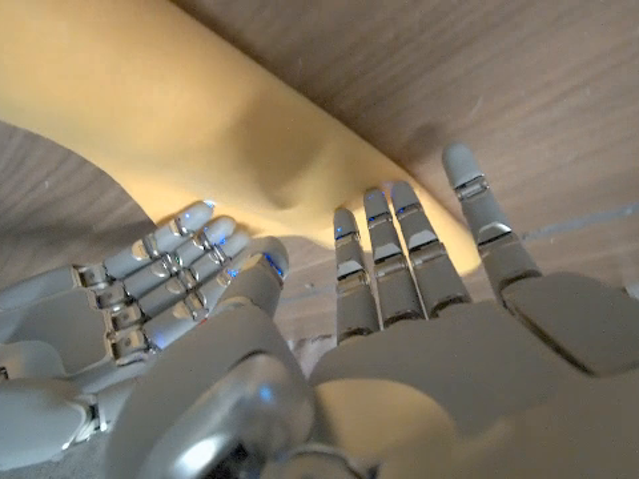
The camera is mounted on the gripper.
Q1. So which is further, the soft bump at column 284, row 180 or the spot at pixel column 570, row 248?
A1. the spot at pixel column 570, row 248

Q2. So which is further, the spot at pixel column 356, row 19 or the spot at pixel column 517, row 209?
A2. the spot at pixel column 517, row 209

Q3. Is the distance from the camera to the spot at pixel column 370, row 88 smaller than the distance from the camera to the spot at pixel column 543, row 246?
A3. yes

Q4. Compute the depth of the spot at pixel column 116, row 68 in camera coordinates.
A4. around 12.9 centimeters

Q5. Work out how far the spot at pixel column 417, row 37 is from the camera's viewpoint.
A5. around 12.8 centimeters

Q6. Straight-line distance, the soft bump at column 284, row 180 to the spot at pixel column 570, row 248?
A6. around 30.0 centimeters

